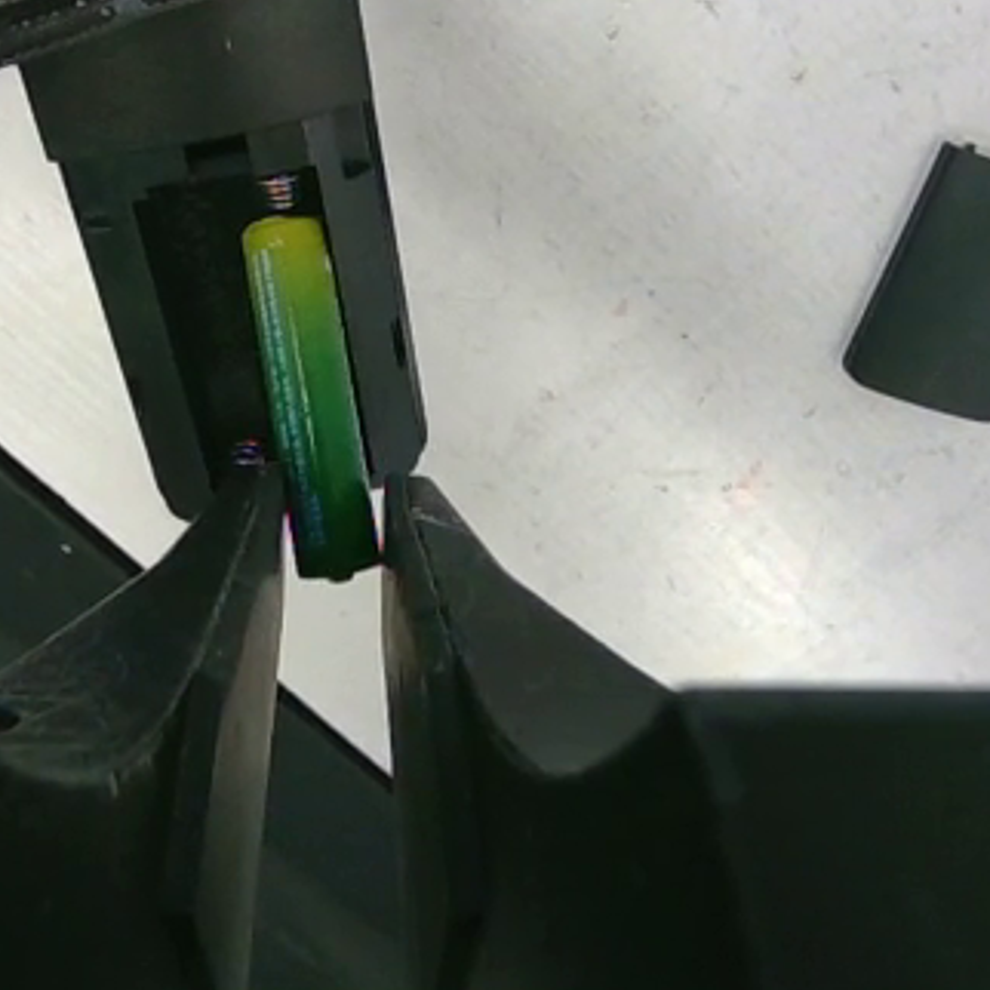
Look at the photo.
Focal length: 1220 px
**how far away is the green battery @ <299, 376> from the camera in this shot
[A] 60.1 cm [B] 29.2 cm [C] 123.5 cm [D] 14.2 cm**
D

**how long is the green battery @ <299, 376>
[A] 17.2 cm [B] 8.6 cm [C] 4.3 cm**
C

